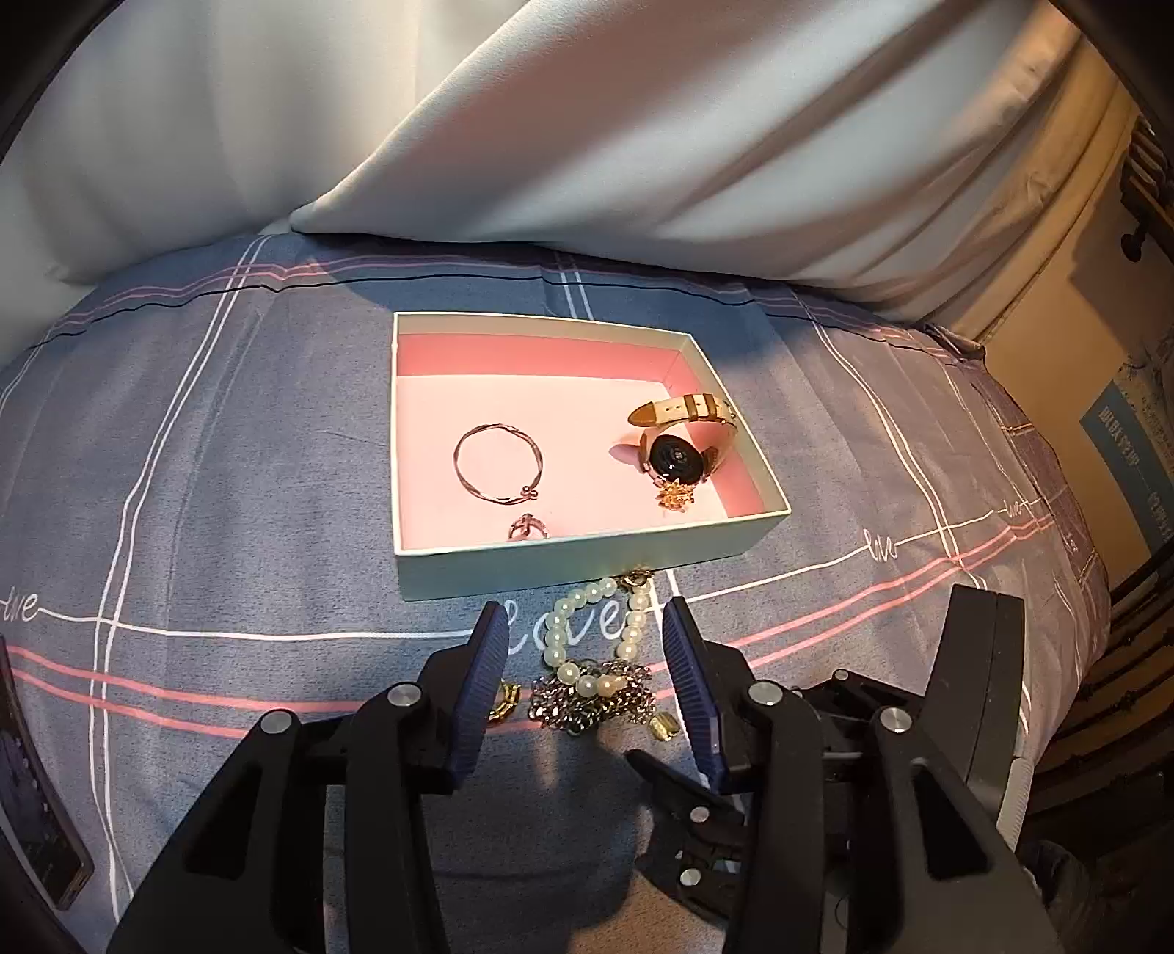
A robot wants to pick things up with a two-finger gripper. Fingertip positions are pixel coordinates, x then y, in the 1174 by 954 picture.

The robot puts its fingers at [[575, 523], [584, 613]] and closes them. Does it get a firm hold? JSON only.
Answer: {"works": true}

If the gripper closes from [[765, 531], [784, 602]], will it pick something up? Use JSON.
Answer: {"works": false, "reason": "finger_hits_object"}

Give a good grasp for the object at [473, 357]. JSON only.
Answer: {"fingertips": [[623, 399], [645, 476]]}

